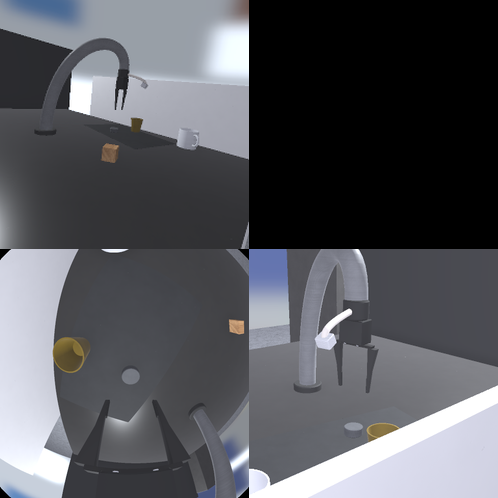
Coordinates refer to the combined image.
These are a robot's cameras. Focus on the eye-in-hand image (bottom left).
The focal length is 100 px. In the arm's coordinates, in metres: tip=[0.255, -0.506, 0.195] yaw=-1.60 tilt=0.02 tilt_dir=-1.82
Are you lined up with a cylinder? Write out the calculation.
Cylinder: at (130, 375)
Spot straight below the gripper: (128, 373)
Error right in the picture ≈ 0.004 m
Error up in the picture ≈ -0.005 m
Picture right, in the arm's axes = (cos(yaw), sin(yaw)) = (cos(-1.60), sin(-1.60)) = (-0.029, -1.000)
Picture up, in the arm's axes = (-sin(yaw), cos(yaw)) = (1.000, -0.029)
Move = error right × picture right + error up × picture up = 0.004 × (-0.029, -1.000) + (-0.005) × (1.000, -0.029) = (-0.005, -0.004) m
New position = tip + move = (0.255, -0.506) + (-0.005, -0.004) = (0.250, -0.510) m
Length of the move = √((-0.005)² + (-0.004)²) = 0.006 m
Lined up (within 0.02 m)? 0.006 < 0.02, so yes
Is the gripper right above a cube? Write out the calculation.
Cube: at (232, 328)
Spot straight below the gripper: (128, 373)
Error right in the picture ≈ 0.355 m
Error up in the picture ≈ 0.172 m
Picture right, in the arm's axes = (cos(yaw), sin(yaw)) = (cos(-1.60), sin(-1.60)) = (-0.029, -1.000)
Picture up, in the arm's axes = (-sin(yaw), cos(yaw)) = (1.000, -0.029)
Move = error right × picture right + error up × picture up = 0.355 × (-0.029, -1.000) + 0.172 × (1.000, -0.029) = (0.162, -0.360) m
New position = tip + move = (0.255, -0.506) + (0.162, -0.360) = (0.417, -0.866) m
Length of the move = √(0.162² + (-0.360)²) = 0.395 m
Lined up (within 0.02 m)? 0.395 ≥ 0.02, so no
